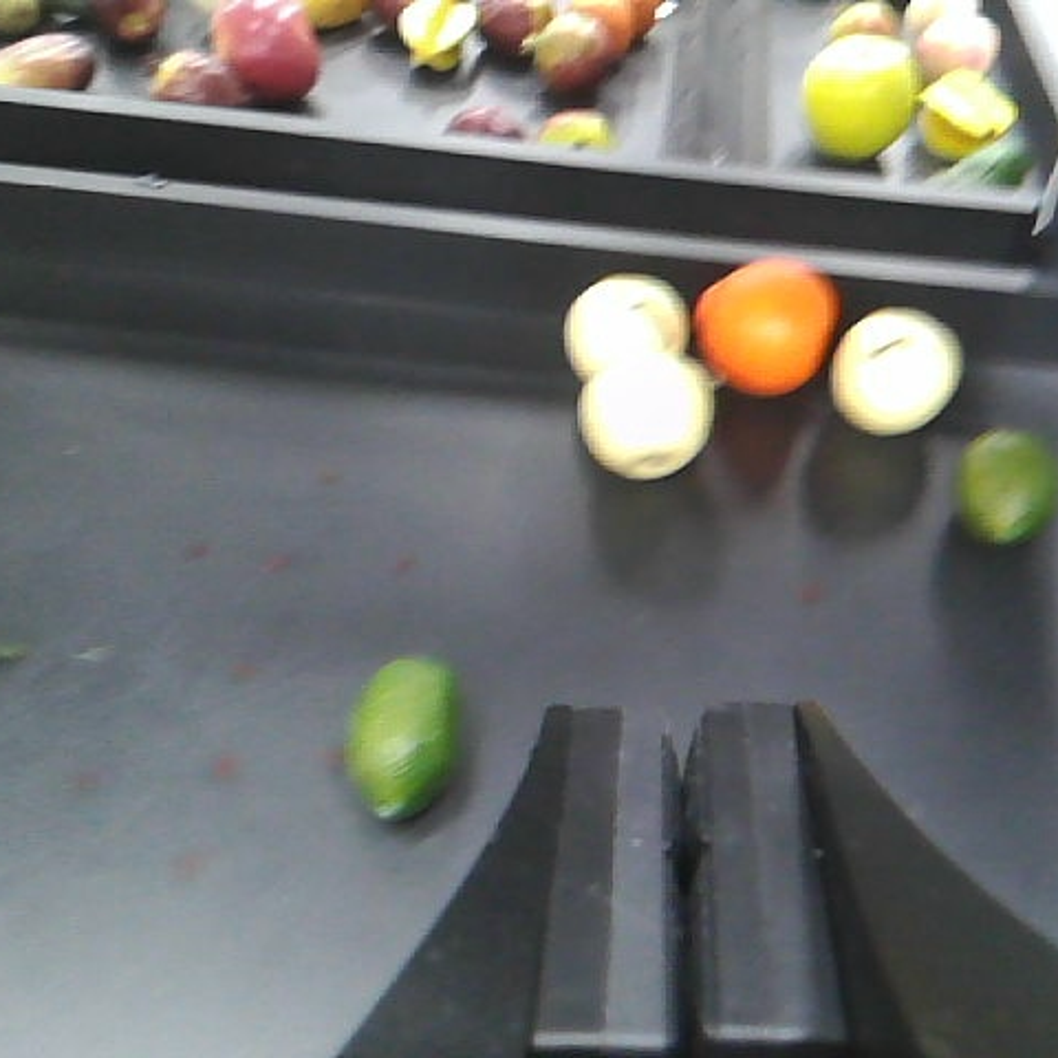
Q: From the camera's view, which side of the small smooth green fruit at (402, 739) should I push, left or right, to slide it toward the orange at (763, 320)?
1) right 2) left
A: 2)
Q: Drawing a vertical line through the small smooth green fruit at (402, 739), how many of the orange at (763, 320) and the small smooth green fruit at (402, 739) lie strictly to its right in the picture: one or none?
1) none 2) one
A: 2)
Q: If the image were mirrored left to right before planning, on which side, right or left, would the pale round fruit at (895, 369) appear?
1) left 2) right
A: 1)
Q: With y measured upward from the image's bottom edge, is the y of the small smooth green fruit at (402, 739) greater than the y of the pale round fruit at (895, 369)?
1) no 2) yes
A: 1)
